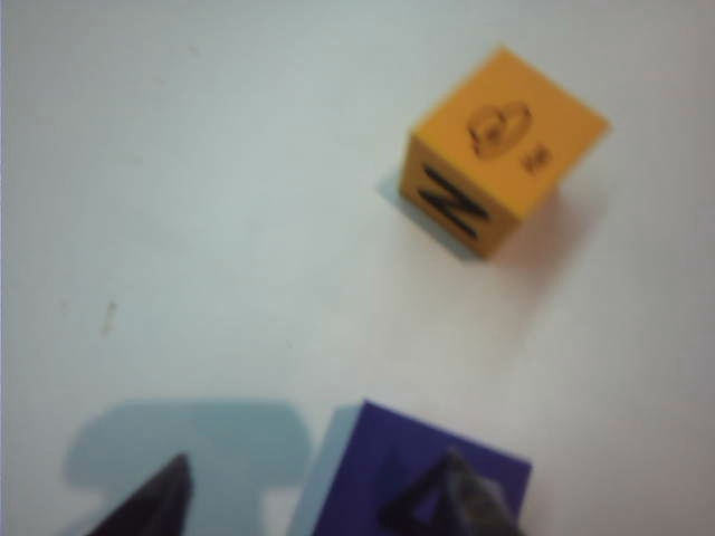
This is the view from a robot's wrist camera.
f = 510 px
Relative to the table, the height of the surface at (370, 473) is 5.0cm.
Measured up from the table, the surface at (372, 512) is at 5.0cm.
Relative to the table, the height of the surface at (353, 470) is 5.0cm.
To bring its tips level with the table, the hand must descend 9.8cm.
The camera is 20.0cm above the table.
